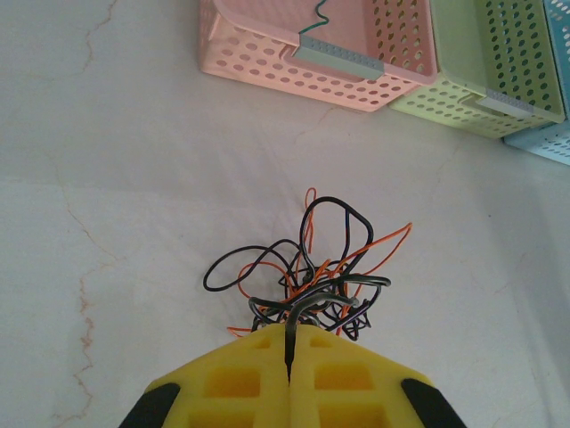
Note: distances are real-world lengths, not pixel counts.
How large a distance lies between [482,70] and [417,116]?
0.564 ft

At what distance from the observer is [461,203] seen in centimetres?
42.0

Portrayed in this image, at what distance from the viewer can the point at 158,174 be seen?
0.886 feet

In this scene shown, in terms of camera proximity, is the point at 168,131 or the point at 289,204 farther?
the point at 289,204

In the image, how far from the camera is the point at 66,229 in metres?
0.23

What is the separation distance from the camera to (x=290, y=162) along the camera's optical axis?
1.068 ft

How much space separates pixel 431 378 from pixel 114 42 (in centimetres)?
41.6

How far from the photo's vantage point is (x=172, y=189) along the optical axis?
272 millimetres

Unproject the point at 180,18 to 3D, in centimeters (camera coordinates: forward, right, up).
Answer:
(30.7, -9.3, 17.2)

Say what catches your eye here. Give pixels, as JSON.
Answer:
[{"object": "black cable", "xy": [298, 302]}]

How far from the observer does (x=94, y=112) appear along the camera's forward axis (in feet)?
0.85

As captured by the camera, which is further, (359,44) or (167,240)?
(359,44)

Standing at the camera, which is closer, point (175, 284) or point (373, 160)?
point (175, 284)

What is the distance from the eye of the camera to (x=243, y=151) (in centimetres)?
30.6

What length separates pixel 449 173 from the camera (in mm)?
421

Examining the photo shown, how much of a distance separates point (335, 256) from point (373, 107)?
16.3cm

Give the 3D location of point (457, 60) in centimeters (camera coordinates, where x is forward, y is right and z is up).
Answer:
(47.6, 23.6, 21.0)

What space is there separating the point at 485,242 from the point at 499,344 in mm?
117
